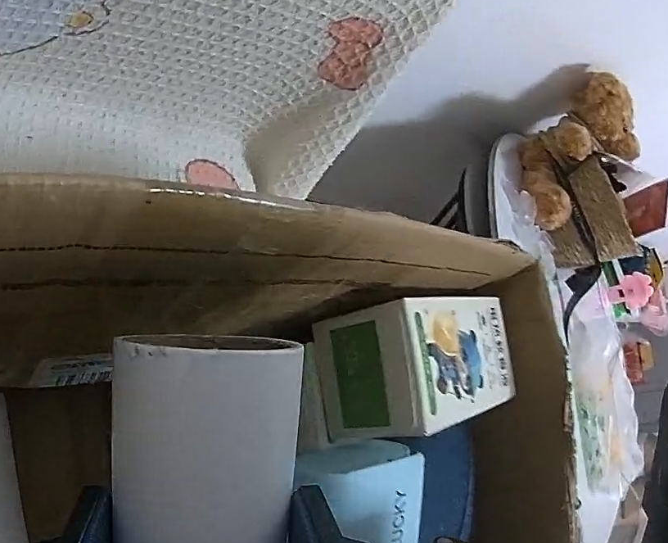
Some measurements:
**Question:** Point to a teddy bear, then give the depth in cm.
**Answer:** x=579, y=146, 59.7 cm

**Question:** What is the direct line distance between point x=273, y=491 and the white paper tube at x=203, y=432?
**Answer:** about 2.3 cm

